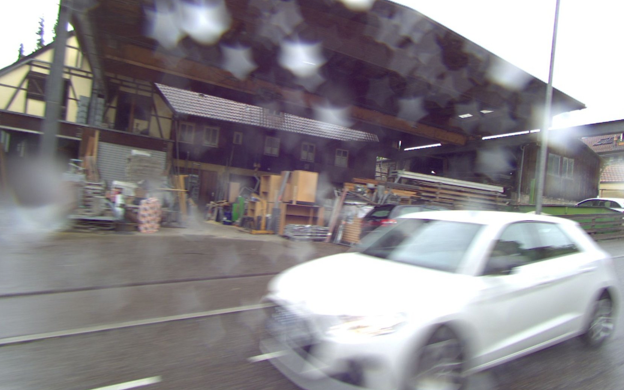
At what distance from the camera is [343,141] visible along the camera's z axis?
89.0ft

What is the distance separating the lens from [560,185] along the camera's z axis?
22.8 m

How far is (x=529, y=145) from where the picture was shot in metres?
21.6

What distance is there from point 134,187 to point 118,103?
49.7ft

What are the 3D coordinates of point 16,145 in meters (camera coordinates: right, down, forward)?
(-18.09, -2.89, 22.49)

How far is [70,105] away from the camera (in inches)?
754

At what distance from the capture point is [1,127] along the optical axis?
21353 mm

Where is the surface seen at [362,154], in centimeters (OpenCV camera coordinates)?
(370, -288, 2764)

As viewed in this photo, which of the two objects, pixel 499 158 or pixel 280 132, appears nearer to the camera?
pixel 280 132

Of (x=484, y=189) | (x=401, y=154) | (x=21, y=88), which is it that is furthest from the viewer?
(x=401, y=154)

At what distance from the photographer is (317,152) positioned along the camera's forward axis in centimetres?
2656

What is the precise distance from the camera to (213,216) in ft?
58.1

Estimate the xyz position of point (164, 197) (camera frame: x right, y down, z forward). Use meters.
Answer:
(-5.69, 0.09, 14.16)

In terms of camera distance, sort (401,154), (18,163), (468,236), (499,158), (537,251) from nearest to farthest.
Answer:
(537,251), (468,236), (18,163), (499,158), (401,154)

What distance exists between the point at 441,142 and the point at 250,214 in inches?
641

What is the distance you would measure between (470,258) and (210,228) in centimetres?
1016

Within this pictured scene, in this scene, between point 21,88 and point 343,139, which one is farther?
point 343,139

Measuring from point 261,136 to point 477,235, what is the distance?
848 inches

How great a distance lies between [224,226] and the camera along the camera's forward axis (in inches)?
527

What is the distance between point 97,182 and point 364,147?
19093mm

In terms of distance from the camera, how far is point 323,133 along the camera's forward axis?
2620 centimetres

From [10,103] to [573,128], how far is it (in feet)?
89.1

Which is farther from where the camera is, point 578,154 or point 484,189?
point 578,154
